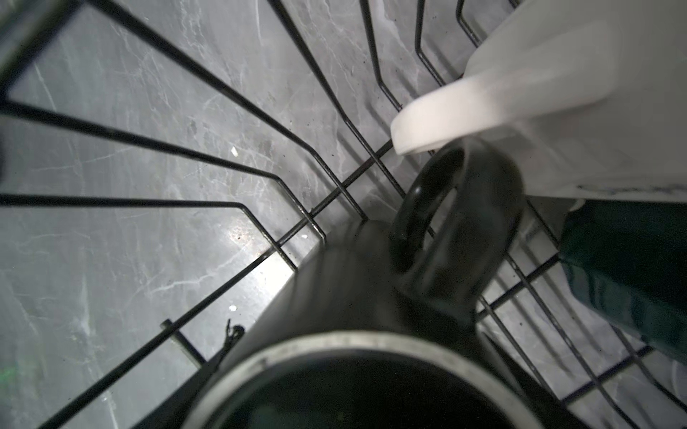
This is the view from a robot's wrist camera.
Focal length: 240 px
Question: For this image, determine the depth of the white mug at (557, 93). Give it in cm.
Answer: 5.7 centimeters.

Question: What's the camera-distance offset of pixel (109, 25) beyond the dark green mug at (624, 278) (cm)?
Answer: 5.1 centimeters.

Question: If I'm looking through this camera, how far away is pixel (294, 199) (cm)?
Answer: 16.0 centimeters.

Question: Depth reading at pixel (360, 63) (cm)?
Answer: 15.0 centimeters.

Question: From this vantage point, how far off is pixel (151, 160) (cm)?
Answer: 16.1 centimeters.

